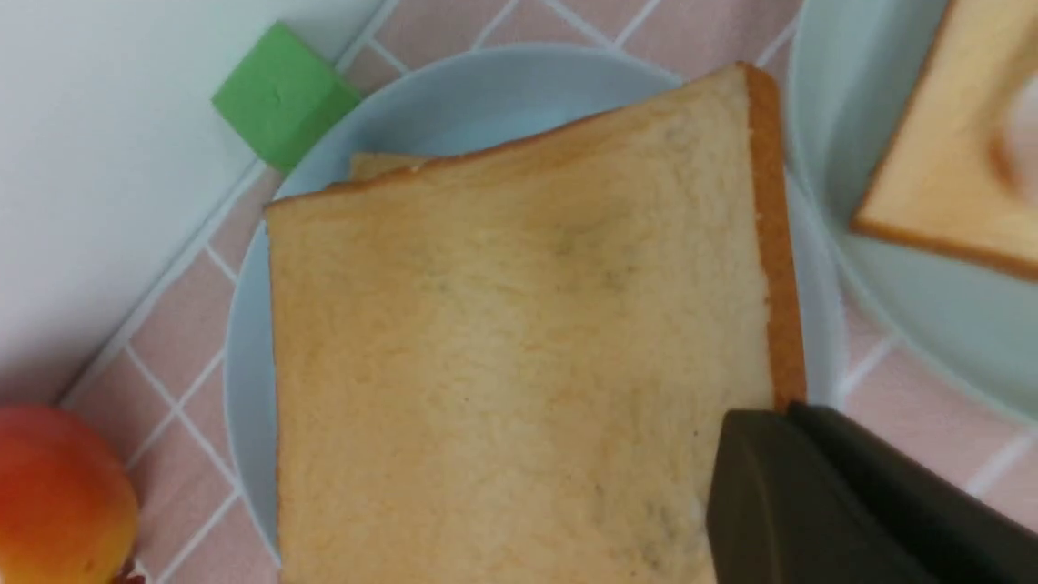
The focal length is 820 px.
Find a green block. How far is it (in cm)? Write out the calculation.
Location: (284, 98)
Edges: (242, 137), (321, 58)
Apparent size = √((321 - 242)² + (137 - 58)²) = 112 px
Actual size ≈ 3.8 cm
Depth = focal length × actual size / apparent size = 820 × 3.8 / 112 = 27.8 cm
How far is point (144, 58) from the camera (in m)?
0.26
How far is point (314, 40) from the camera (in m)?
0.30
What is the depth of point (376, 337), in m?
0.17
